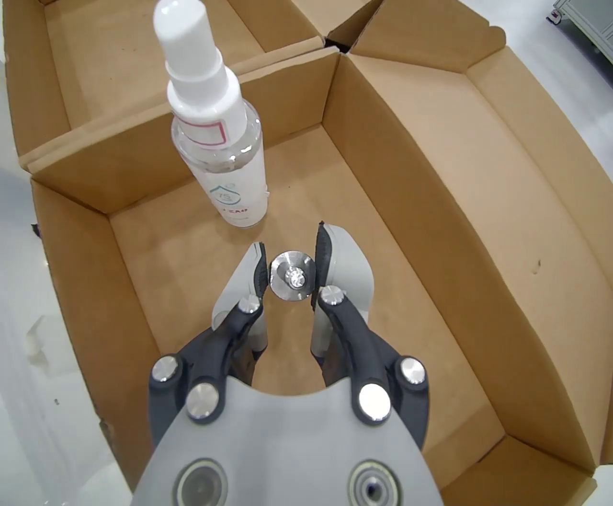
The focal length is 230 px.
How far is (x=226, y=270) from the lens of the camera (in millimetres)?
181

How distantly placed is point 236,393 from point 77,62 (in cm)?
35.1

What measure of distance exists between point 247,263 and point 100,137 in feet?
0.386

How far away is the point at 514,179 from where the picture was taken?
186 mm

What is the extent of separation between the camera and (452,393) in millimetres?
171

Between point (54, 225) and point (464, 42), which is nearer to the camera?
point (54, 225)

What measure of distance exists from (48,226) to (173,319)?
94 mm

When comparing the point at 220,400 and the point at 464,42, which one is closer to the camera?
the point at 220,400

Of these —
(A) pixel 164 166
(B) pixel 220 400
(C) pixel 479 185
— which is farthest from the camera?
(A) pixel 164 166

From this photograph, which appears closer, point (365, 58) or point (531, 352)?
point (531, 352)

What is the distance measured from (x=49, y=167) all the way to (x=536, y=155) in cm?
43.0

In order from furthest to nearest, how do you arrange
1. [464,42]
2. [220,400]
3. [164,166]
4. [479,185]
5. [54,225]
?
[464,42], [164,166], [479,185], [54,225], [220,400]

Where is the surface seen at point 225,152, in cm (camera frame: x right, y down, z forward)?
(-3.1, -3.9, 9.7)

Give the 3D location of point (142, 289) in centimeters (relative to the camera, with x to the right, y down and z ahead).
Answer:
(-11.7, 3.4, 17.1)

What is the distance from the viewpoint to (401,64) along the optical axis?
0.180 metres

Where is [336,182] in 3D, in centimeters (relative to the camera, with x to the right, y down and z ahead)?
(3.4, -5.5, 20.4)

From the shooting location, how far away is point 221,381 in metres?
0.061

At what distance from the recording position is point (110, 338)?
12.5 cm

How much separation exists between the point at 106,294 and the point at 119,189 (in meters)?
0.077

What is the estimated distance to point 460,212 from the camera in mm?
134

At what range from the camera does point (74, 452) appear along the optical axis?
0.145m

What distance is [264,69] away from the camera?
14.6 centimetres

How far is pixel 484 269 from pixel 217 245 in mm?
187
